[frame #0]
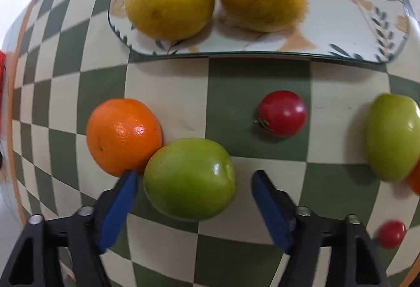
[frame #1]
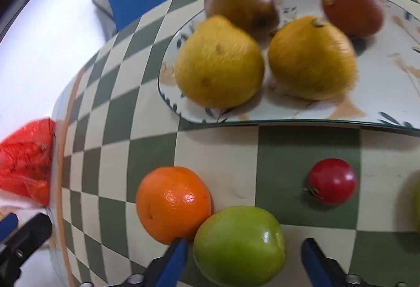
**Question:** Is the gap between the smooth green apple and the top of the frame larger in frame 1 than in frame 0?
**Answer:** Yes

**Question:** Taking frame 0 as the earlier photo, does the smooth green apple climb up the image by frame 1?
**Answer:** No

